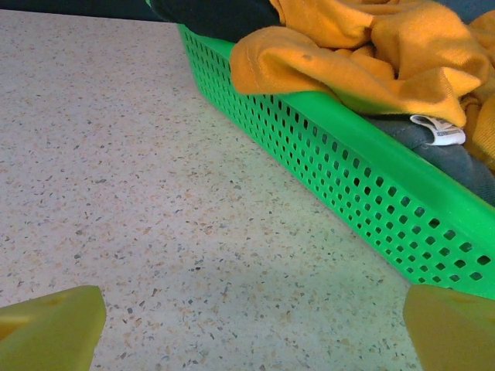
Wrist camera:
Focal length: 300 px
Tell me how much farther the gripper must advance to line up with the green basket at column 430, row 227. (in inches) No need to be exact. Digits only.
2
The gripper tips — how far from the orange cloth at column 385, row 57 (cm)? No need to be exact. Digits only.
14
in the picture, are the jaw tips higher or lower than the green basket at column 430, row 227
lower
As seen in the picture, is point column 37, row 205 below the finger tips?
no
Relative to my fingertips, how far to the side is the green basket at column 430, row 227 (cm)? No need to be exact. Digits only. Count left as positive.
-8
